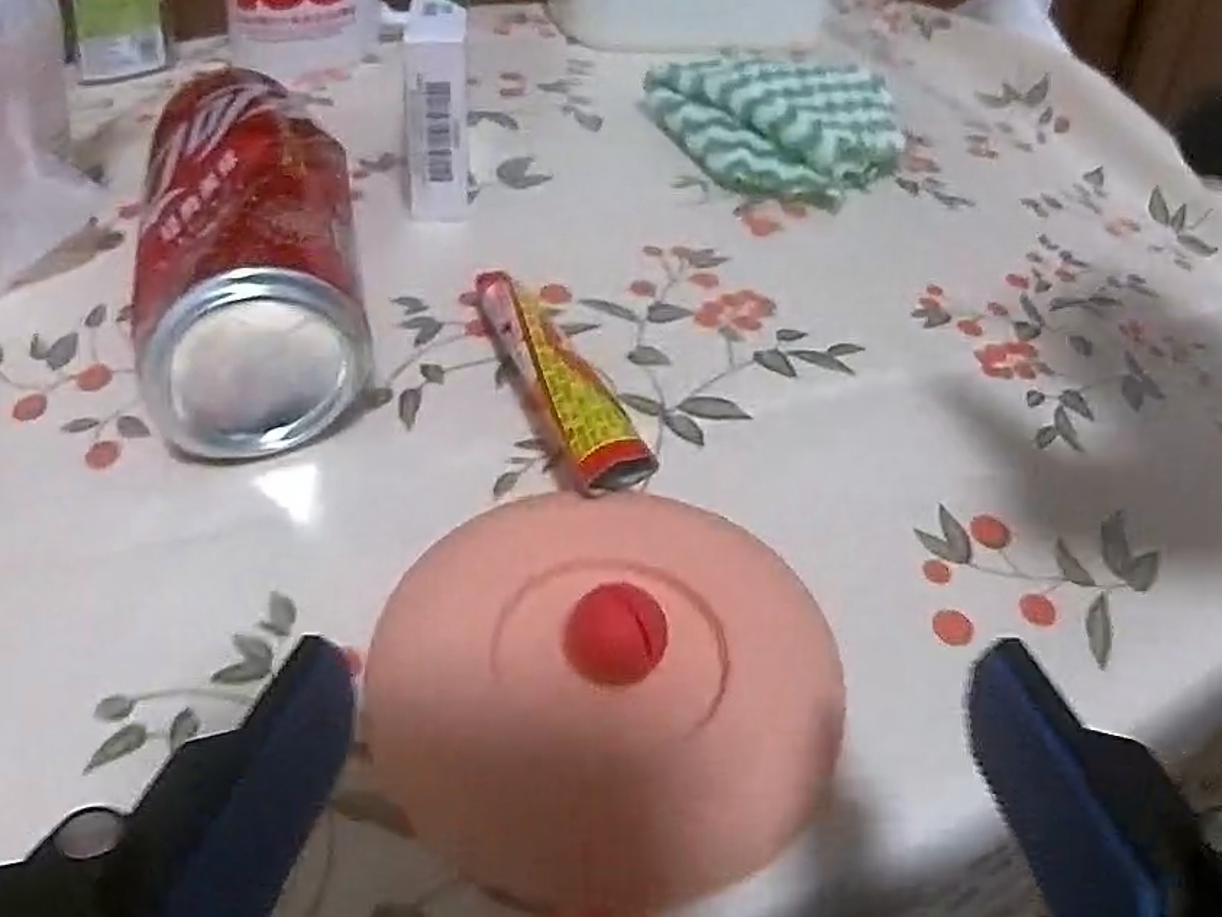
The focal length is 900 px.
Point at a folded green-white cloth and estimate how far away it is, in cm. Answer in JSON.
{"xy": [775, 123], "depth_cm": 32.9}
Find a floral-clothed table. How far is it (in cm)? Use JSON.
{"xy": [1108, 377], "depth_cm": 27.5}
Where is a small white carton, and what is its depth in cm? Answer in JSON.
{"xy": [437, 109], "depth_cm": 26.5}
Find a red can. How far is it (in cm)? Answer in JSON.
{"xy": [246, 261], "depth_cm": 17.4}
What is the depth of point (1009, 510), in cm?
22.3
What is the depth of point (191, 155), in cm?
22.5
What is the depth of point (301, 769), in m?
0.09
